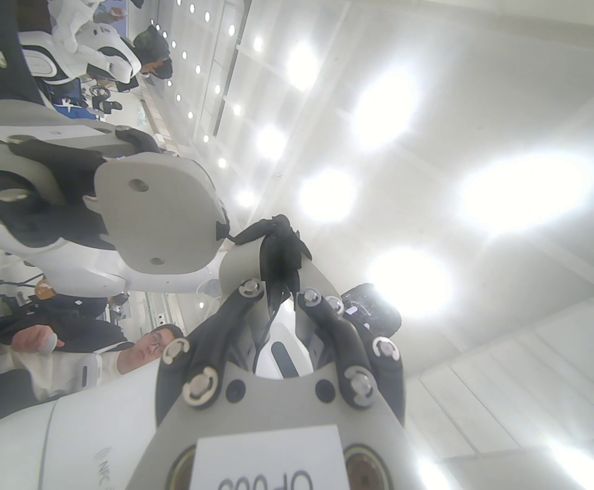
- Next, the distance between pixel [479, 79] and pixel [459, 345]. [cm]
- 485.7 cm
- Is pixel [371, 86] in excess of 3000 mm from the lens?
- Yes
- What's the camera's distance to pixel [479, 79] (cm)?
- 334.0 cm
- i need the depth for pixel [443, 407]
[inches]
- 177.4 in
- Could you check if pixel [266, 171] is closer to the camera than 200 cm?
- No
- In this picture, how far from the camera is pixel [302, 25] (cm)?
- 417.9 cm
